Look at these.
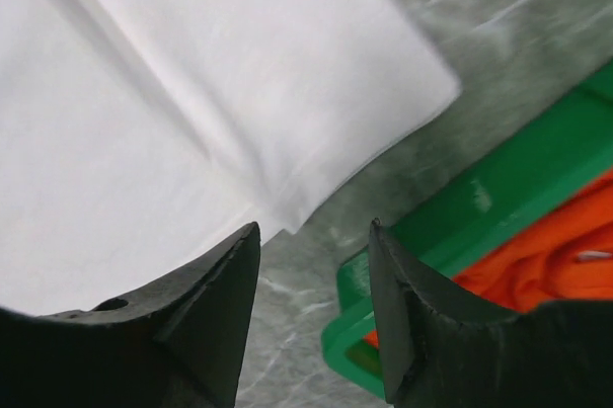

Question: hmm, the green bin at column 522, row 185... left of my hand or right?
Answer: right

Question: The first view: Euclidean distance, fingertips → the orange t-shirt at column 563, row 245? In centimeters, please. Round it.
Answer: ~16 centimeters

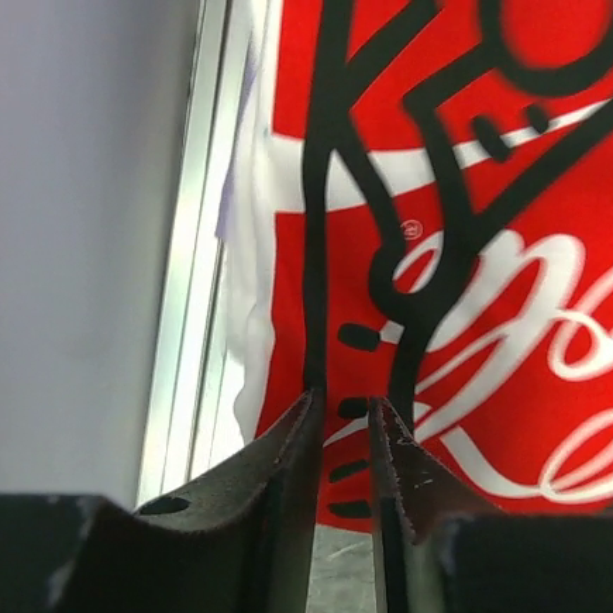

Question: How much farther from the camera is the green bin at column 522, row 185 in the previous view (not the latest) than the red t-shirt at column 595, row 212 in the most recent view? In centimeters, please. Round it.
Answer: 4 centimeters

